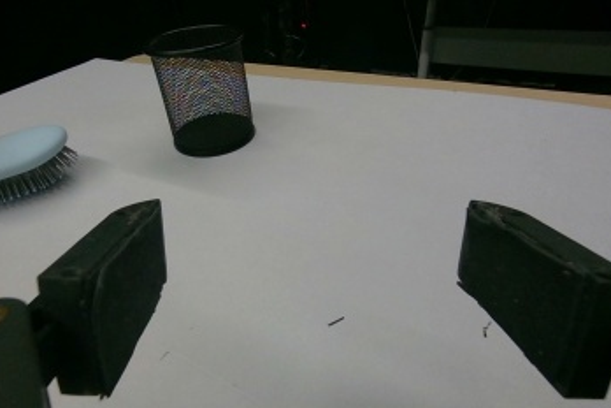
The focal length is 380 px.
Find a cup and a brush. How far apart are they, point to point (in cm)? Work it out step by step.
Cup: at (195, 53), depth ≈ 30.1 cm
Brush: at (11, 166), depth ≈ 30.4 cm
Offset across the image ≈ 17.3 cm
Depth offset = 30.4 − 30.1 = 0.3 cm
Straight-line distance = √(offset across the image² + depth offset²) = √(17.3² + 0.3²) = 17.3 cm
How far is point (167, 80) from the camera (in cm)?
32.1
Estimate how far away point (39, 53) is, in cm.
114.5
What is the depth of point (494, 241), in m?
0.08
